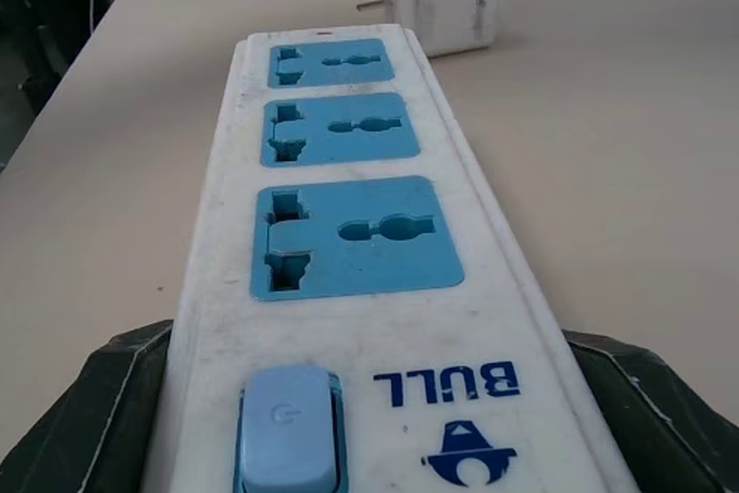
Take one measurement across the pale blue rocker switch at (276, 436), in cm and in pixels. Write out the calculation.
Actual span ≈ 1.1 cm
Endpoints: (239, 438), (335, 435)
Span in the image = √((335 - 239)² + (438 - 435)²) = 96 px
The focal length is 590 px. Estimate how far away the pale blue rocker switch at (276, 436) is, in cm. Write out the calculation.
Depth = focal length · actual span / span in the image = 590 · 1.1 / 96 = 6.8 cm
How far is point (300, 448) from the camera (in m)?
0.064
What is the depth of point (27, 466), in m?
0.061
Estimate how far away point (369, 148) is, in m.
0.121
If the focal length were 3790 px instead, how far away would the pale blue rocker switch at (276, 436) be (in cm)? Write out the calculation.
Depth = focal length · actual span / span in the image = 3790 · 1.1 / 96 = 43.4 cm
